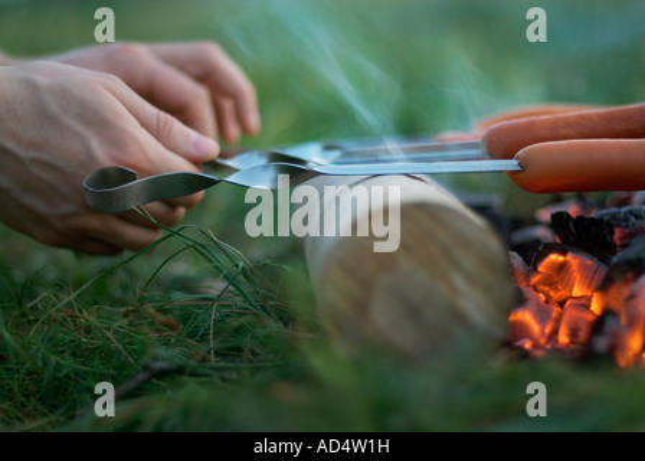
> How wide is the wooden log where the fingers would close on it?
~11.0 cm
